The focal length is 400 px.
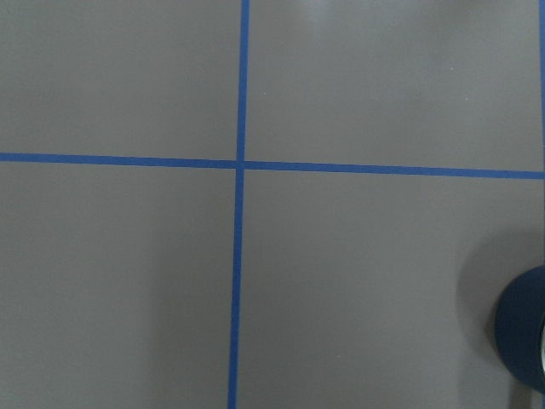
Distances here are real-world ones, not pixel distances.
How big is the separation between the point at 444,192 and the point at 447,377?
0.763 feet

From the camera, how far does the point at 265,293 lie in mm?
479

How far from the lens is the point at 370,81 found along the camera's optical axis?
1.642 feet

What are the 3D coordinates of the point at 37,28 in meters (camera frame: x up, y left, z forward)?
(0.210, 0.279, 0.466)

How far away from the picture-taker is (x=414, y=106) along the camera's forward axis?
19.88 inches

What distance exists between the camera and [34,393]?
1.482 feet

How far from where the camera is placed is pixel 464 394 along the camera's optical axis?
19.52 inches

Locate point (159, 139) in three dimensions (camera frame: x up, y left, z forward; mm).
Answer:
(80, 135, 475)

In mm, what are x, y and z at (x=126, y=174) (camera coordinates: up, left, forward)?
(38, 174, 470)

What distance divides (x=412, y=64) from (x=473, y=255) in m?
0.26

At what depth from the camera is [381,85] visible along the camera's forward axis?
0.50 metres

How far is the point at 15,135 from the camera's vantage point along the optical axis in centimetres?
46.0

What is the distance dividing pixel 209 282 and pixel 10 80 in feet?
1.09

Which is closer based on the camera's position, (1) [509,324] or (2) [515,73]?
(1) [509,324]

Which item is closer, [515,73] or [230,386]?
[230,386]

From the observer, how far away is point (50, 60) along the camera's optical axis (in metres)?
0.47

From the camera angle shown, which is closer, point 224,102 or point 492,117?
point 224,102

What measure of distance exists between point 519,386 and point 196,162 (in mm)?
498

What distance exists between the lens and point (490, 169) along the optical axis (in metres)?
0.51

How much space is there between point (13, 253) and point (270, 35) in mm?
401

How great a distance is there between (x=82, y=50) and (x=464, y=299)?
22.08 inches
